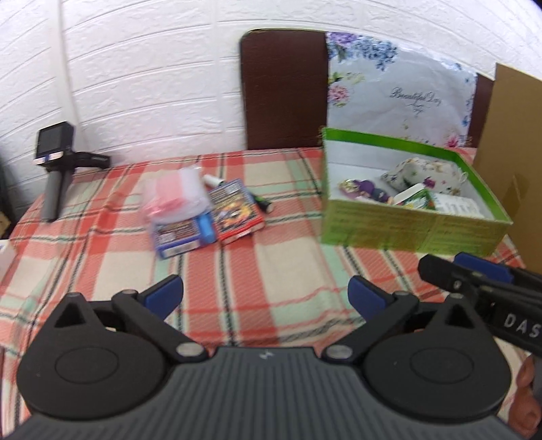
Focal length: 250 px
Query: Tell me the distance between the camera and the blue card pack at (179, 233). (in centimetres) Leave out the unit.
Result: 28.7
Query: Could you figure out which of the bench at (271, 270) and the red card pack at (235, 211) is farther away?
Result: red card pack
Query: Determine the additional camera distance of the flowered pouch at (420, 171) over the spot at (99, 404). (in centimetres) Leave out the unit.
Result: 27.0
Query: So how far is the red card pack at (235, 211) from the blue card pack at (179, 233) (centimetres)? Leave out the unit.
Result: 7.3
Query: Which is nearer to us in this shot, the green carton at (415, 200) or the small white-capped tube at (212, 180)?
Result: green carton
Query: In this picture, how far from the camera is the spot at (229, 398) (centimetres)? Leave out the unit.
Result: 4.3
Query: Depth reading at the green box at (406, 230) (centimetres)? Leave out the unit.
Result: 25.6
